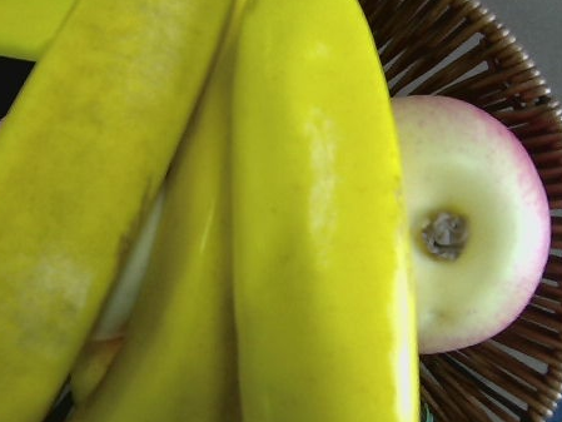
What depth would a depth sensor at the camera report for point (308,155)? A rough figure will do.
12 centimeters

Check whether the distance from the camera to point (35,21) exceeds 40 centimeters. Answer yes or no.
no

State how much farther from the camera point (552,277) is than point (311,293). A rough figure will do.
9 centimeters

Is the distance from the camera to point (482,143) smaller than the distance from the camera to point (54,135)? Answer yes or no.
no

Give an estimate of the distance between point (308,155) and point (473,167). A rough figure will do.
6 centimeters

